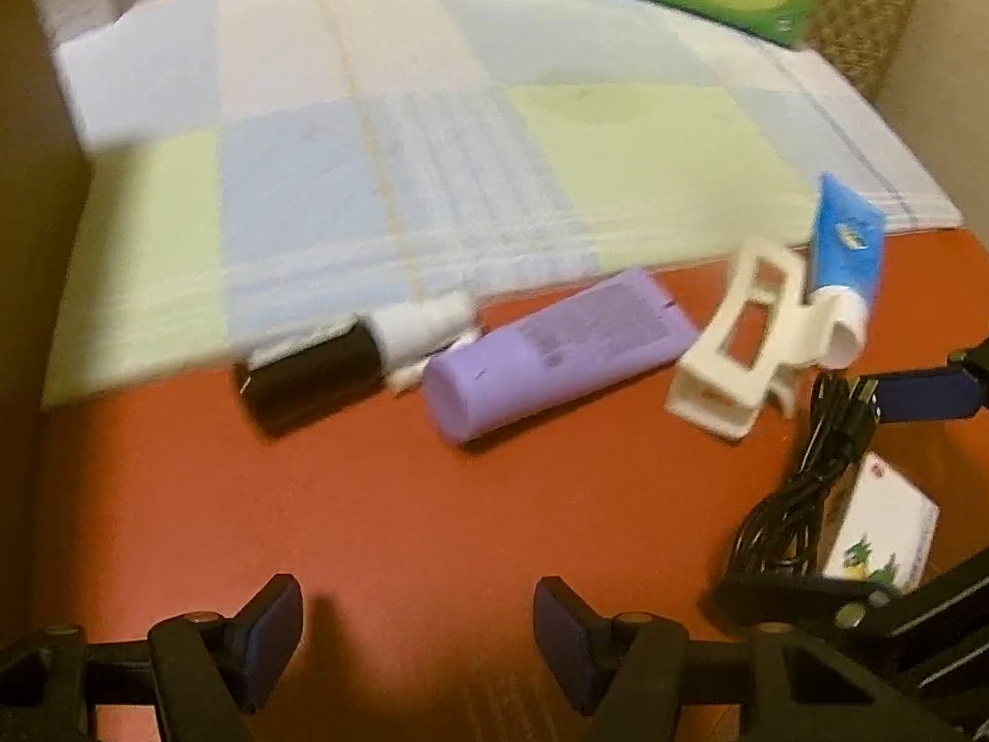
Which way should the wrist shift in the image, right or left, to go from hovering above the purple tube located at (621, 328) to hovering above the blue tube located at (847, 235)? Right
Counting objects from the left edge of the photo, would the purple tube located at (621, 328) be counted before the blue tube located at (847, 235)? Yes
